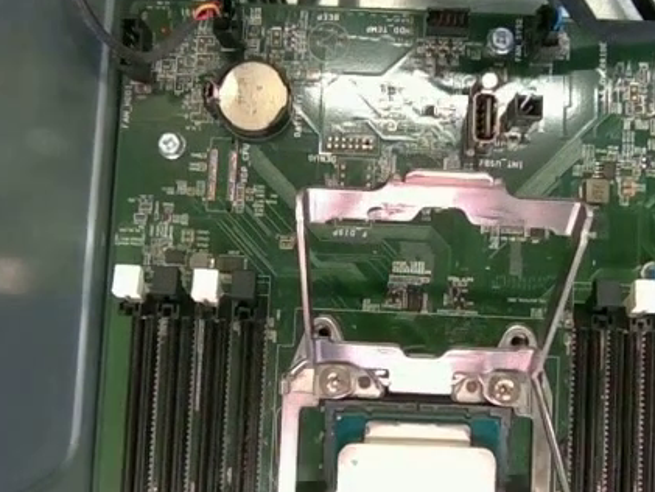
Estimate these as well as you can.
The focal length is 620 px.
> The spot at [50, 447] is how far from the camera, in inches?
6.3 inches
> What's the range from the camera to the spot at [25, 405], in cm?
14.9 centimetres
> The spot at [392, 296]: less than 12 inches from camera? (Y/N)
Y
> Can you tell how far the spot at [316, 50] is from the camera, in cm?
18.3 centimetres
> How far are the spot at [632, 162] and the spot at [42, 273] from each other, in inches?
6.3 inches
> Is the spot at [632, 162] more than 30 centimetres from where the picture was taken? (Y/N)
N
